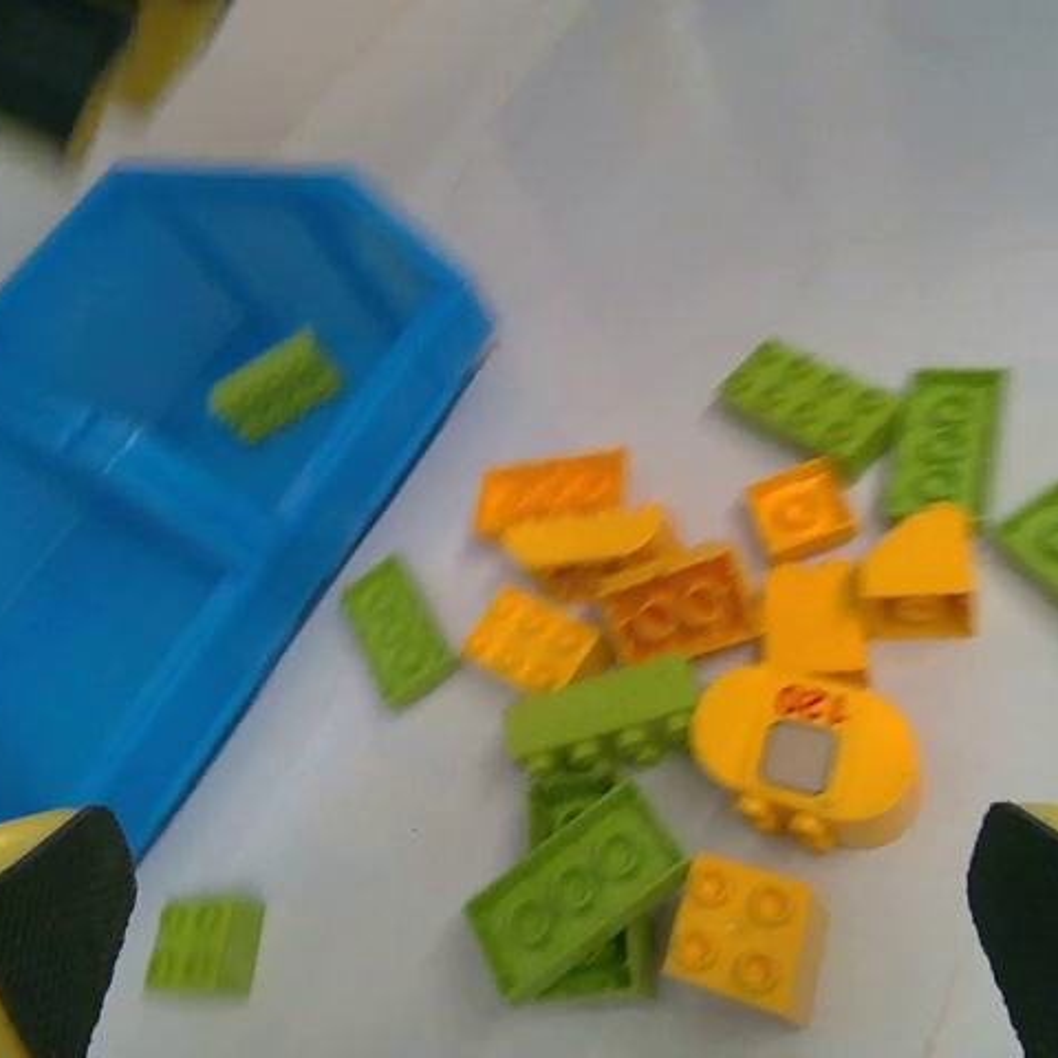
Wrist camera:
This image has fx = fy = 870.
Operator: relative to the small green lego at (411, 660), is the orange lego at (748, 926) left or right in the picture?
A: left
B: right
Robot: B
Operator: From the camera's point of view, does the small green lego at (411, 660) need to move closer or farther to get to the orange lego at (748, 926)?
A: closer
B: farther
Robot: A
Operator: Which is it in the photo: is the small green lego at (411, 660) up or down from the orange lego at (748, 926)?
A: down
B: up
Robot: B
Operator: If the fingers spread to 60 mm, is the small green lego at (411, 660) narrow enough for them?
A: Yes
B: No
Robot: A
